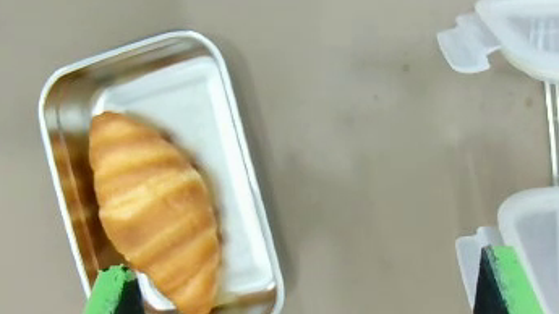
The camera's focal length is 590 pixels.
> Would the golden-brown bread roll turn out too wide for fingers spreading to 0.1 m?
no
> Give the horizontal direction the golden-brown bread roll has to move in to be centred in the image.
right
